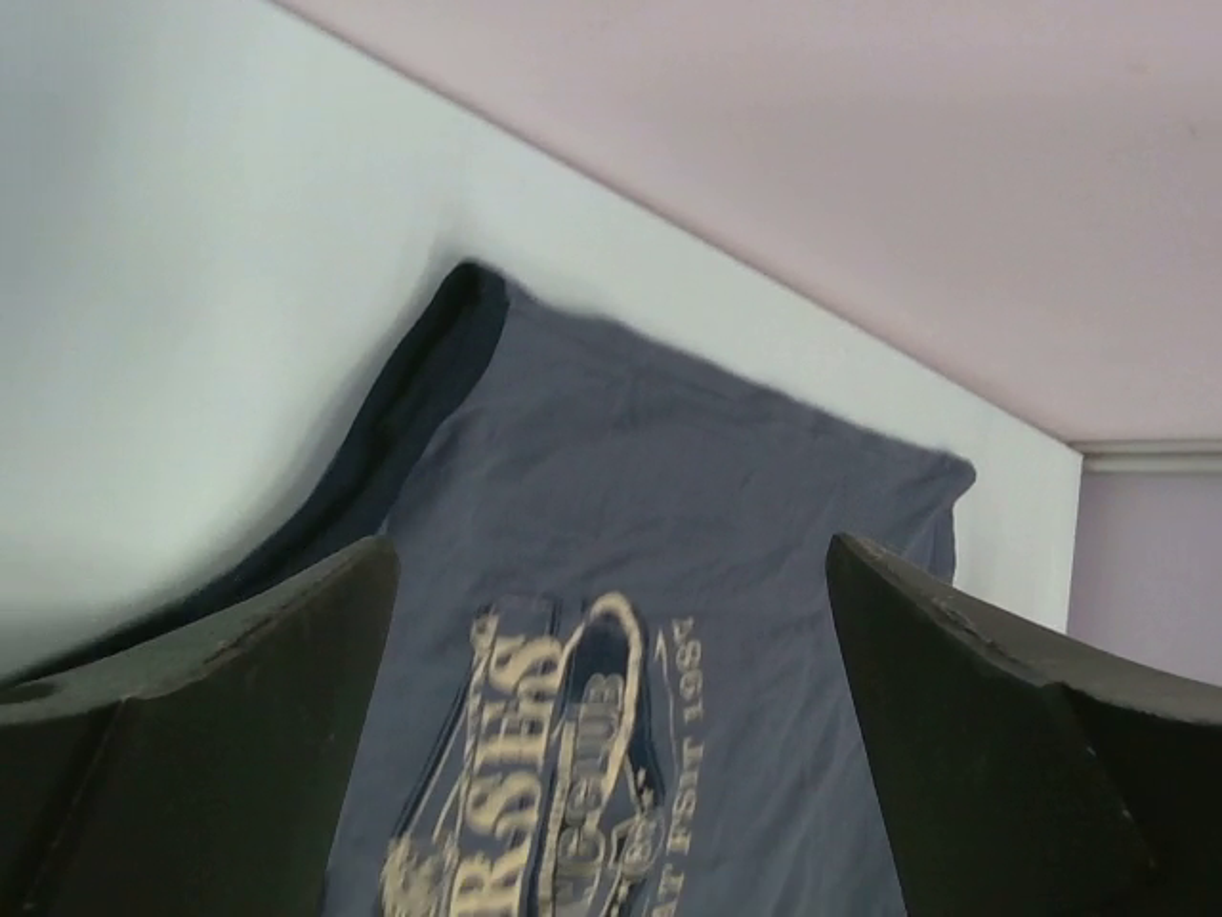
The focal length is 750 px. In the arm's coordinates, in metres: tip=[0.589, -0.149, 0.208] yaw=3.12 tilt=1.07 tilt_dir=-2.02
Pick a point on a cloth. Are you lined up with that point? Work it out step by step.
Cloth: pixel (613, 725)
Where the gripper would land, going straight down: (320, 510)
Error right in the picture ~ 0.153 m
Error up in the picture ~ -0.118 m
Picture right, in the arm's axes = (cos(yaw), sin(yaw)) = (cos(3.12), sin(3.12)) = (-1.000, 0.022)
Picture up, in the arm's axes = (-sin(yaw), cos(yaw)) = (-0.022, -1.000)
Move = error right * picture right + error up * picture up = 0.153 * (-1.000, 0.022) + (-0.118) * (-0.022, -1.000) = (-0.150, 0.121) m
New position = tip + move = (0.589, -0.149) + (-0.150, 0.121) = (0.439, -0.028) m
Length of the move = sqrt((-0.150)**2 + 0.121**2) = 0.193 m
Lined up (within 0.02 m)? 0.193 >= 0.02, so no
